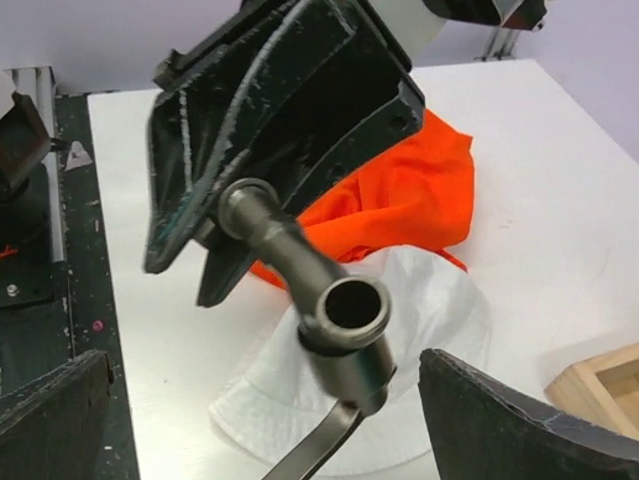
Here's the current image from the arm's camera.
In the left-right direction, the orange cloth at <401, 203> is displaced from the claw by 5.4 inches to the right.
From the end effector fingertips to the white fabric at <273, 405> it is 11.2 inches.
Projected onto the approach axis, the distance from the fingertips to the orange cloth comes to 13.4 inches.
